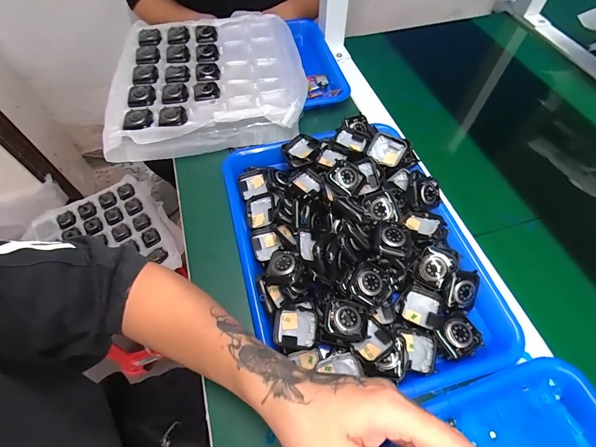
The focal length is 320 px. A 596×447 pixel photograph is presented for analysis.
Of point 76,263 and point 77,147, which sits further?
point 77,147

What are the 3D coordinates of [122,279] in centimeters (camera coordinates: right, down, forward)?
(-17.1, 5.5, 31.4)

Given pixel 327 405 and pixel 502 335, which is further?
pixel 502 335

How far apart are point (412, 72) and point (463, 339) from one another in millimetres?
641

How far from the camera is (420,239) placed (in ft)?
1.172

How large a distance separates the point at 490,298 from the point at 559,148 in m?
0.507

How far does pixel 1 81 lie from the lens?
92.1 cm

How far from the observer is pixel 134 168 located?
1.364 m

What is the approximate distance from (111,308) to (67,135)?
3.848 feet

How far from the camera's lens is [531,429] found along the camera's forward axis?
0.290 metres

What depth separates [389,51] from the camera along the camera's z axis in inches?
26.64

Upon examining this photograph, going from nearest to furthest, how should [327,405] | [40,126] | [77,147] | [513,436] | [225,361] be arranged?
[327,405]
[225,361]
[513,436]
[40,126]
[77,147]

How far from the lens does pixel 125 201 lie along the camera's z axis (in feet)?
2.554

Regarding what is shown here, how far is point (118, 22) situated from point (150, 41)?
589 mm

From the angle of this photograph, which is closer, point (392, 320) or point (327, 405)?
point (327, 405)

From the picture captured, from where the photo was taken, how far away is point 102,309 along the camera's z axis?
0.297m

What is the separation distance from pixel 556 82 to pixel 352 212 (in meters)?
0.674

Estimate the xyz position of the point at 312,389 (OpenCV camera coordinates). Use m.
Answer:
(0.010, 0.112, 0.218)

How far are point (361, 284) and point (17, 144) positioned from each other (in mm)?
1133

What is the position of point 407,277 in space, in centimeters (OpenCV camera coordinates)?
(12.0, 5.9, 35.4)

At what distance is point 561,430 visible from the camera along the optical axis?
11.40 inches

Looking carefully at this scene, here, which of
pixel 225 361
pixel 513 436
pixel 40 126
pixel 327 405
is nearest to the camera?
pixel 327 405

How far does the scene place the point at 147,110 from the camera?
1.501 feet
